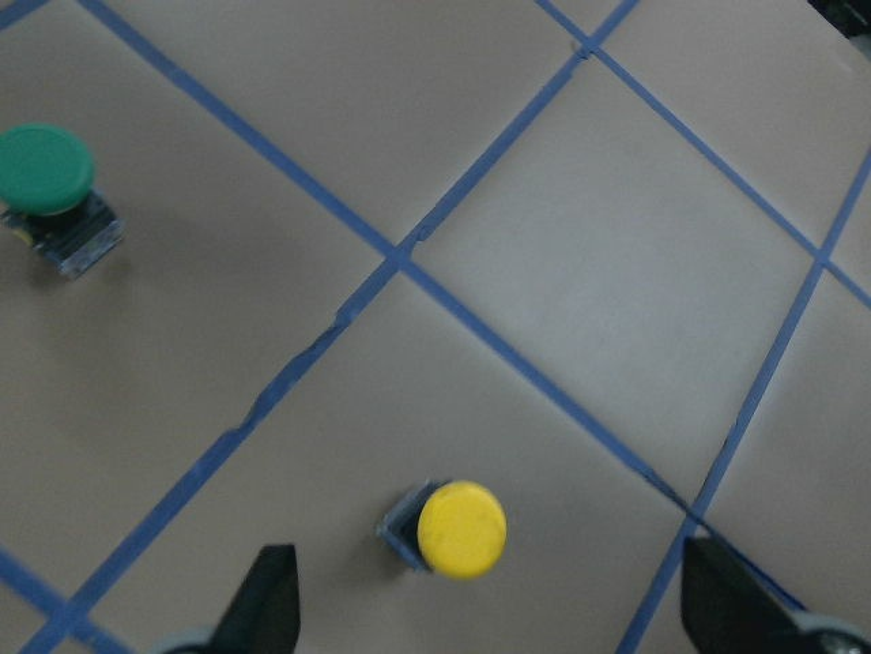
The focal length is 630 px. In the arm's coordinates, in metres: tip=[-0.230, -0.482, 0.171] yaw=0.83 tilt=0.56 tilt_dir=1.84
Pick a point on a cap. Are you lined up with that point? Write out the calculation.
Cap: at (460, 525)
Where the gripper would land: (355, 566)
Offset right in the picture ≈ 0.030 m
Offset up in the picture ≈ 0.015 m
Picture right, in the arm's axes = (cos(yaw), sin(yaw)) = (cos(0.83), sin(0.83)) = (0.675, 0.738)
Picture up, in the arm's axes = (-sin(yaw), cos(yaw)) = (-0.738, 0.675)
Move = offset right · picture right + offset up · picture up = 0.030 · (0.675, 0.738) + 0.015 · (-0.738, 0.675) = (0.009, 0.032) m
Target = tip + move = (-0.230, -0.482) + (0.009, 0.032) = (-0.221, -0.450) m
Distance to move = √(0.009² + 0.032²) = 0.033 m
Lined up (within 0.02 m)? 0.033 ≥ 0.02, so no
